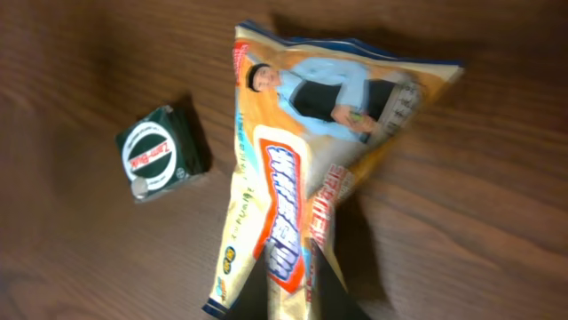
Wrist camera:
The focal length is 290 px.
Tell me the width of the green packet in the real world. (in metres)

0.065 m.

What distance is the green packet from the camera at, in metres?

0.229 m.

